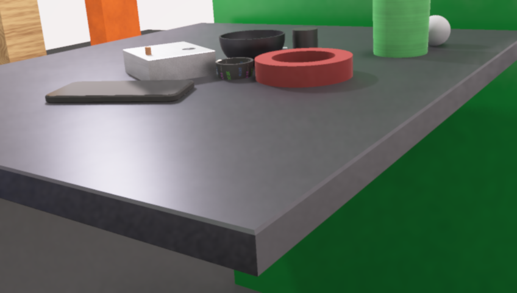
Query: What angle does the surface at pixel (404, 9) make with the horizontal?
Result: 89 deg
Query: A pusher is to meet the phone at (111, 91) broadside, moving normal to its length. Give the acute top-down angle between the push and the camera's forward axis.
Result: 11 deg
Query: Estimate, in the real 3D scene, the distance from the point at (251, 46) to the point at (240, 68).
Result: 6.1 cm
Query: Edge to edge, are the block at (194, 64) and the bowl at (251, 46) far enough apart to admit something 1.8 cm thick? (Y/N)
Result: Y
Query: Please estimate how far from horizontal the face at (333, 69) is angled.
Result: 90 deg
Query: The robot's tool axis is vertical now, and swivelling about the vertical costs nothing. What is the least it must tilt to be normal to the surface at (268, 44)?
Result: 82 deg
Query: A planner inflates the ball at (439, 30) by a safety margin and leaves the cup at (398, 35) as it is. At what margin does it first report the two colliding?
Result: 1.2 cm
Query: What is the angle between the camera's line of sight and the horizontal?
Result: 19 deg
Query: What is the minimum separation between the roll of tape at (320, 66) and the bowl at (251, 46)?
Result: 2.0 cm
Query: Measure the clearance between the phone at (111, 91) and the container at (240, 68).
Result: 4.4 cm
